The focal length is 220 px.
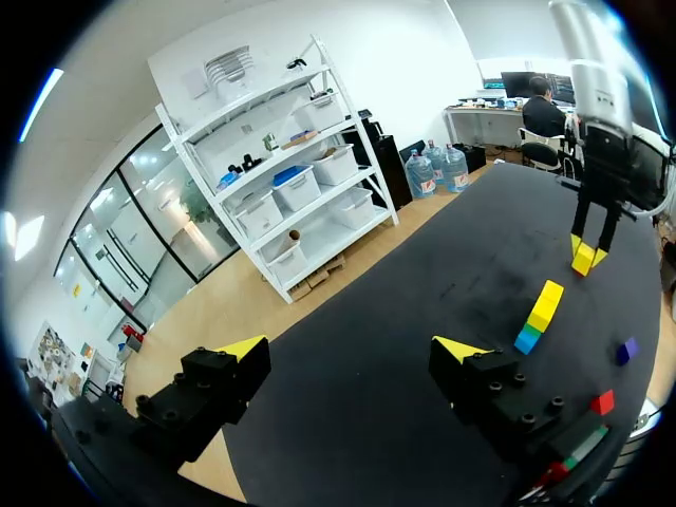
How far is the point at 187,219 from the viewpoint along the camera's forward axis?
7.604 ft

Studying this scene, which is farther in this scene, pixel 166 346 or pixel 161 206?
pixel 161 206

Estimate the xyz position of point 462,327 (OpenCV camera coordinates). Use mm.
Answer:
(185, 114, 316)

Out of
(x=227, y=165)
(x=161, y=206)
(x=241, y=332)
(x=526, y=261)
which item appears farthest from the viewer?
(x=161, y=206)

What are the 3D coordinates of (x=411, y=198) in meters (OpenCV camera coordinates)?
(0.608, -0.582, 2.041)

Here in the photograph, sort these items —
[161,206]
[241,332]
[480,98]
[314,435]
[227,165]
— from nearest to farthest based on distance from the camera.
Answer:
[314,435] < [227,165] < [241,332] < [480,98] < [161,206]

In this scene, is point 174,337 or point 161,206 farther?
point 161,206

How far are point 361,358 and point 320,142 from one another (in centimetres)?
182.8

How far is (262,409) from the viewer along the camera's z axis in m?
0.321

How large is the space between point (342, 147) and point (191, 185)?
203.2cm

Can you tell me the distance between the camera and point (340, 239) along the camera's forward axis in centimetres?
173.6

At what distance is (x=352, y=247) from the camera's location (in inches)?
74.45

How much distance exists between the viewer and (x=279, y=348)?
42.8 cm

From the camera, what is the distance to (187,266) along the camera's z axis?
2.542 metres

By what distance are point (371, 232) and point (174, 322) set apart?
8.823 feet

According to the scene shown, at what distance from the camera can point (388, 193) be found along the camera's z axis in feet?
5.719

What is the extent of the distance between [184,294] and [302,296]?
7.588ft

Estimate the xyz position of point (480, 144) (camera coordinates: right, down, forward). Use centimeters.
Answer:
(198.0, -171.8, 260.0)

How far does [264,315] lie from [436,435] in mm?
1688

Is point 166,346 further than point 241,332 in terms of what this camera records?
Yes

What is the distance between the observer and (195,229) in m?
2.436

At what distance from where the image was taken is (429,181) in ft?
6.280

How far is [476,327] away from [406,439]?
20.4 cm
